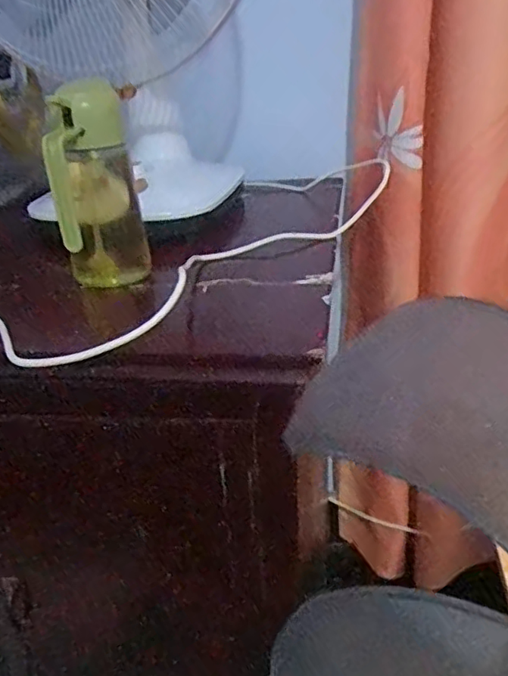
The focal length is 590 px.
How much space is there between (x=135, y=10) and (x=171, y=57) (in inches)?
2.35

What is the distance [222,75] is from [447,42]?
0.285 meters

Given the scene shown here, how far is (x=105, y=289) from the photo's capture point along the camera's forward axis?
593 mm

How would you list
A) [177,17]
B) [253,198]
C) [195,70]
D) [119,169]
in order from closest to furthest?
[119,169], [177,17], [195,70], [253,198]

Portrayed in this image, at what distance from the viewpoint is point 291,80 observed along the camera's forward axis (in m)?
0.873

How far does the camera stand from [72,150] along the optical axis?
51.7 cm

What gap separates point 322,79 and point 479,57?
23.6cm

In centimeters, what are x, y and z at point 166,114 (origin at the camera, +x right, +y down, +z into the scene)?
(-11.4, -29.3, 78.8)

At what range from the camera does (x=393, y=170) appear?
2.597 ft

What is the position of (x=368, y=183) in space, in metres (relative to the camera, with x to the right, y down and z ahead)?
(0.158, -0.213, 0.823)

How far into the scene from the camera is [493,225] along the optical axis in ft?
2.786

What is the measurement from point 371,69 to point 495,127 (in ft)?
0.587

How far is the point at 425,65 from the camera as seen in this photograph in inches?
29.31

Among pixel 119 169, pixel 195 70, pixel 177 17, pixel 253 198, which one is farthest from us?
pixel 253 198

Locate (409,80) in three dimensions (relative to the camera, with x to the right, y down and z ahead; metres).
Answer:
(0.196, -0.323, 0.754)

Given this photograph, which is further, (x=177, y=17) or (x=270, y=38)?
(x=270, y=38)

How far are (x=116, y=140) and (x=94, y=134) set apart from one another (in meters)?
0.020

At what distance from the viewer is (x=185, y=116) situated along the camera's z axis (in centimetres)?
81.2

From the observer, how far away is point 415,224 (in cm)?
84.2

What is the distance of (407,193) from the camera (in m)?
0.812

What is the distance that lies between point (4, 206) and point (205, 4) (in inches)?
15.55

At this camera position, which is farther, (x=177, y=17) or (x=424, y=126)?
(x=424, y=126)
